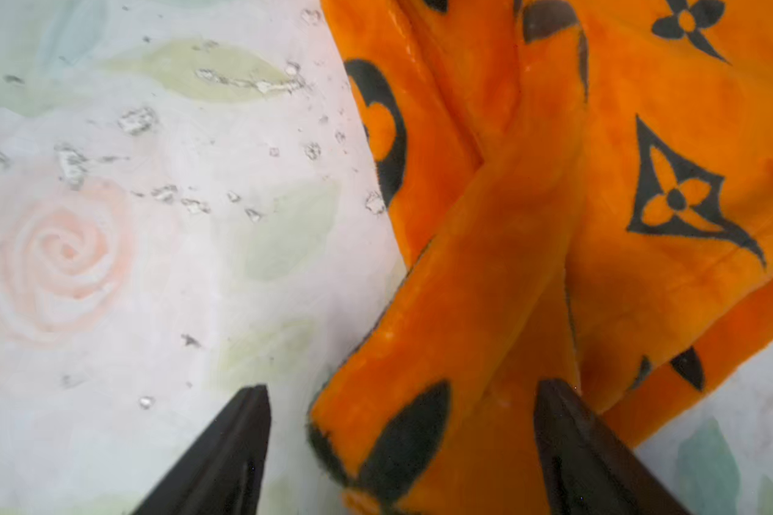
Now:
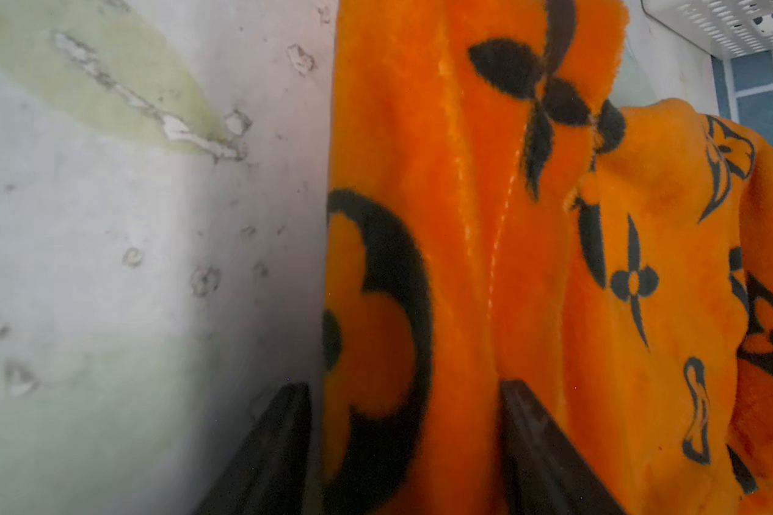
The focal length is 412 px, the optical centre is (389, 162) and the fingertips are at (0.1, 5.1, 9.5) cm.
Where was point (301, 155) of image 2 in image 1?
[335, 67]
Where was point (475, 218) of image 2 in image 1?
[411, 39]
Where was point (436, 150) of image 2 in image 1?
[376, 14]
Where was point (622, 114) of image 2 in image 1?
out of view
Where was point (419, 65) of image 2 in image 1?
out of view
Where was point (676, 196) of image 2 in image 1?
out of view
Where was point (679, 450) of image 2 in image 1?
out of view
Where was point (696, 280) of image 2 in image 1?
out of view
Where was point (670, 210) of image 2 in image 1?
out of view
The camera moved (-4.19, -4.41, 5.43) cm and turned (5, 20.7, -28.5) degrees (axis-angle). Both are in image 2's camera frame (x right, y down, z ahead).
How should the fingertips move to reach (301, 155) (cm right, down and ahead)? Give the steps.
In image 1: (335, 67)
Lens distortion: small
Corrected for the turn = (335, 67) rotated by (-5, -20.7, 28.5) degrees = (228, 42)
Parallax in y = 42 − 155 = -113 px
Pixels from centre = 42 − 162 = -120 px
Depth = (focal length × move down − pixels from centre × move ahead) ÷ parallax = (412 × (-4.41) − (-120) × 5.43) ÷ (-113) = (-1816.92 − (-651.6)) ÷ (-113) = -1165.32 ÷ (-113) = 10.3 cm
Right of the camera = (x − centre x) × depth ÷ focal length = (301 − 389) × 10.3 ÷ 412 = -2.2 cm
Down from the camera = (y − centre y) × depth ÷ focal length = (155 − 162) × 10.3 ÷ 412 = -0.2 cm
Offset = (right, down, depth) − fingertips = (-2.2, -0.2, 10.3) − (0.1, 5.1, 9.5) = (-2.3, -5.3, 0.8) cm
Between the fingers? no
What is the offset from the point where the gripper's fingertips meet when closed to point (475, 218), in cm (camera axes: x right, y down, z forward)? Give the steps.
In image 1: (411, 39)
Lens distortion: small, but non-square pixels can throw off triangulation
Depth by eye ≈ 8.4 cm
Right of the camera = (x − centre x) × depth ÷ focal length = (475 − 389) × 8.4 ÷ 412 = 1.8 cm
Down from the camera = (y − centre y) × depth ÷ focal length = (218 − 162) × 8.4 ÷ 412 = 1.1 cm
Offset = (right, down, depth) − fingertips = (1.8, 1.1, 8.4) − (0.1, 5.1, 9.5) = (1.7, -4.0, -1.1) cm
Between the fingers? no
